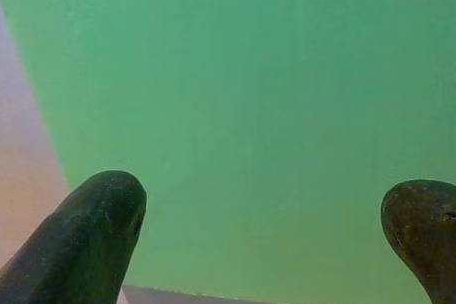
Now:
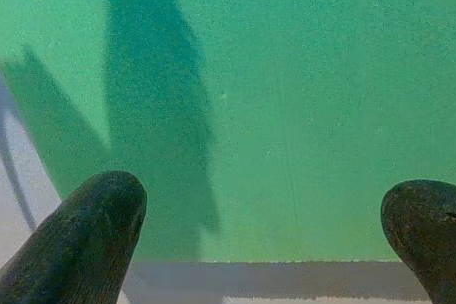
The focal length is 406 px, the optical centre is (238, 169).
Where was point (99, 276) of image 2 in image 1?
on the gripper
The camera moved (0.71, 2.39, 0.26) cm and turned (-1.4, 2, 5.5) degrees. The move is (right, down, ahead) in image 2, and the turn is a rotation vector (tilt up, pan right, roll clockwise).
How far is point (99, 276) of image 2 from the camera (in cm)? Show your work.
In image 1: it moves with the camera, so can't triangulate
Estimated depth ≈ 7.2 cm
